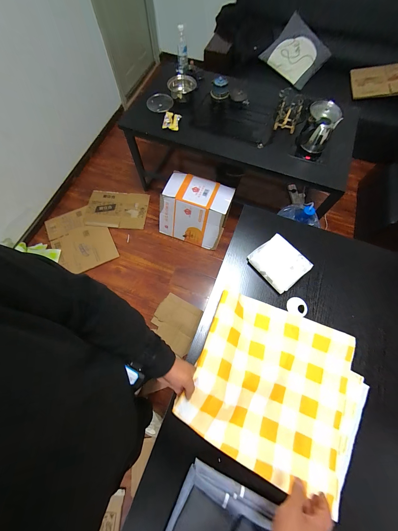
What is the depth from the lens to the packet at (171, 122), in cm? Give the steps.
Opposite edges: (173, 113), (169, 129)
True size across the line of sight: about 9.3 cm
Apparent size = sqrt((173 - 169)^2 + (129 - 113)^2) = 16 px
Focal length: about 200 px
Distance = focal length * true size / apparent size = 200 * 9.3 / 16 = 116.3 cm
